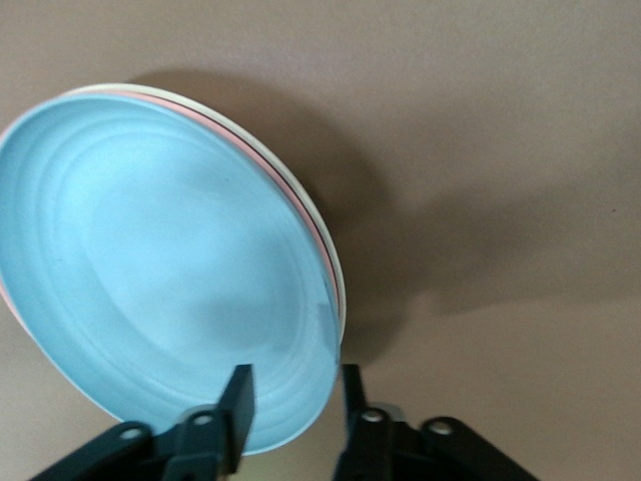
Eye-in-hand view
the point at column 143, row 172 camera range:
18.1 cm
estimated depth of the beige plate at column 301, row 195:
15.8 cm
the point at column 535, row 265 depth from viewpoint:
16.9 cm
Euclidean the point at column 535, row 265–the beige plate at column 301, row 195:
10.6 cm
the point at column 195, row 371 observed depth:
23.2 cm
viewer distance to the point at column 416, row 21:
14.1 cm
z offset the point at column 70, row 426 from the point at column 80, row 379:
9.4 cm
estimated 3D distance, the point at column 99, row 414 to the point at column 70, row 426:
4.7 cm
